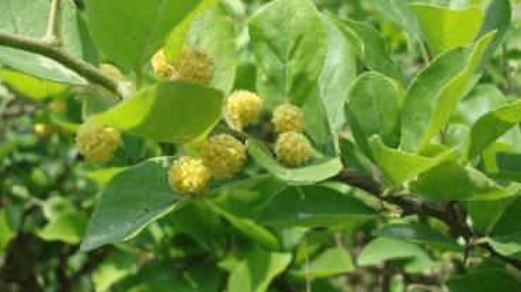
Q: Length of the yellow flower cluster at (207,166) (longest side)? (in centimetres)
A: 1.8
Q: What is the Euclidean distance between the fuzzy flower ball at (223,155) and the yellow flower cluster at (207,166)? (in centimetres)
A: 0.5
Q: Estimate the distance between the camera and the green leaf at (4,3). (in centimetres)
A: 23.7
